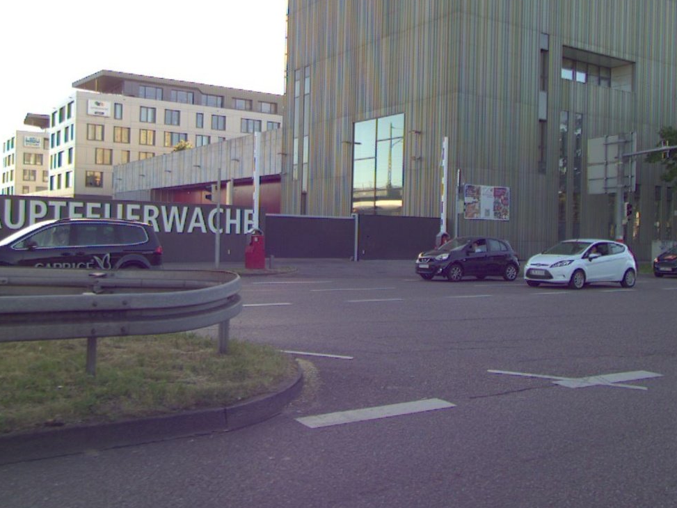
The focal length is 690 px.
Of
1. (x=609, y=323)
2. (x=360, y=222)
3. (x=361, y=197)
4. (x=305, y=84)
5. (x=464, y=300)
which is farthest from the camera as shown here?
(x=305, y=84)

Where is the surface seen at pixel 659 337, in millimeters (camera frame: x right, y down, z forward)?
(4341, 1077, 9876)

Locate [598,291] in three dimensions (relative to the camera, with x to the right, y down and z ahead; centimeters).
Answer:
(621, 85, 1733)

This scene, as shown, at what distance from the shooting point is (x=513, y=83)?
129 feet

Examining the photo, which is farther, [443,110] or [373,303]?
[443,110]

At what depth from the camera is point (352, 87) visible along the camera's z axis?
4372 cm

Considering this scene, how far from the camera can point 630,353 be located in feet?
27.5

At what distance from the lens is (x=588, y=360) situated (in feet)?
25.6

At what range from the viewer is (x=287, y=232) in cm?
3158

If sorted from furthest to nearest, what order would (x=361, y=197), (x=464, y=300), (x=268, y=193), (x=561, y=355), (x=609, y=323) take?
(x=268, y=193) → (x=361, y=197) → (x=464, y=300) → (x=609, y=323) → (x=561, y=355)

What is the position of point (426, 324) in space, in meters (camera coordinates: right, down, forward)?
(1.27, 0.98, 10.25)

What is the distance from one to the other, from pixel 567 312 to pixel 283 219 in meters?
20.0

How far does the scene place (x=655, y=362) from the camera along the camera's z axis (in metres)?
7.87

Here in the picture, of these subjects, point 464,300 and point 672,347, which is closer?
point 672,347

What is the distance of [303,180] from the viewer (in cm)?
4830

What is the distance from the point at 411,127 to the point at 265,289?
83.0 ft

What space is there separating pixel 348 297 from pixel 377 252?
66.3 feet

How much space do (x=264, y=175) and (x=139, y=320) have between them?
53.5 meters

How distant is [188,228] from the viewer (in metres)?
27.9

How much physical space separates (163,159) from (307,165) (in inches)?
1111

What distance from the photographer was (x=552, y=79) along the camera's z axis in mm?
41091

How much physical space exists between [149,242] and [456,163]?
18.7 meters

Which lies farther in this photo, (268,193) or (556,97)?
(268,193)
